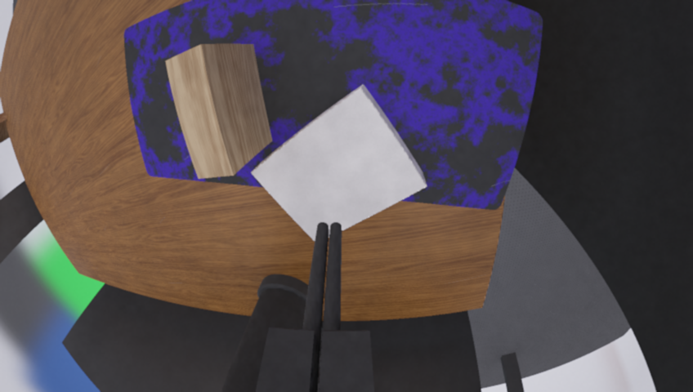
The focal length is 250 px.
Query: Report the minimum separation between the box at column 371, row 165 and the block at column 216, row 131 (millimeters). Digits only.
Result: 9
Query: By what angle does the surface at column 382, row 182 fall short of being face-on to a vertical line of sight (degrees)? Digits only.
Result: 0
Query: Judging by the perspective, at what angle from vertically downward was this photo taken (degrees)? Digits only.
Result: 32
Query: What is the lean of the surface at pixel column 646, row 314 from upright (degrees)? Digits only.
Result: 0
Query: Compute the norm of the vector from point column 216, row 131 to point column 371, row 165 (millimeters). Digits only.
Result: 120
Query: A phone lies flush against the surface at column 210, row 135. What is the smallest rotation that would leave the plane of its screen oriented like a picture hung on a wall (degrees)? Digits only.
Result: 90
